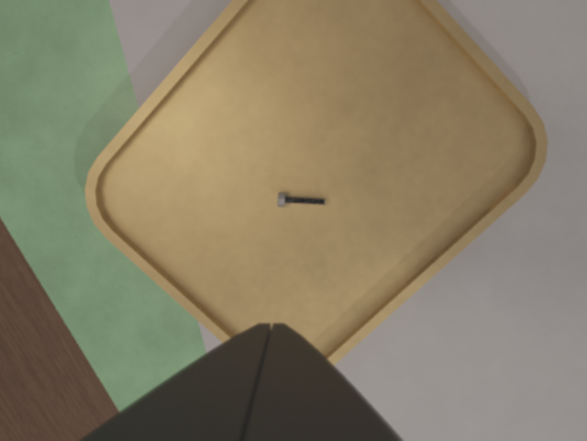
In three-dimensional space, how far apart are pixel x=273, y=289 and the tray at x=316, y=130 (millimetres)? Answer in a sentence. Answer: The distance from pixel x=273, y=289 to the tray at x=316, y=130 is 127 millimeters.
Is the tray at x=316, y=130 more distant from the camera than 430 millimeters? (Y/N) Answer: N
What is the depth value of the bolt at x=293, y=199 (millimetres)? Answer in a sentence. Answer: From the viewpoint of this photo, the bolt at x=293, y=199 is 320 millimeters away.
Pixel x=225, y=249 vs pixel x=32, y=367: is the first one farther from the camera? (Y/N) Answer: N
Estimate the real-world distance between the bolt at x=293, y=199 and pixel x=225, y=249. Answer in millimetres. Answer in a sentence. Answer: The distance from the bolt at x=293, y=199 to pixel x=225, y=249 is 67 millimeters.
